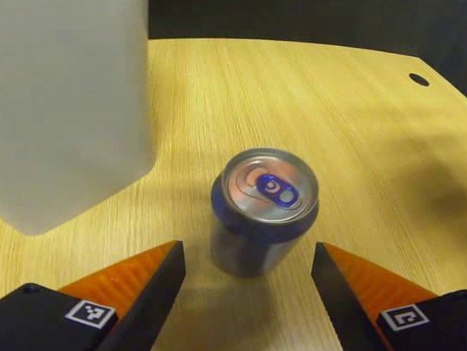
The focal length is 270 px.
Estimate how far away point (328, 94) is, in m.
0.43
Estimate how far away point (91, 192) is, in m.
0.22
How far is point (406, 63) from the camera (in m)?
0.60
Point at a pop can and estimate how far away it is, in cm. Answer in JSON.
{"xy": [264, 194], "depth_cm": 14.4}
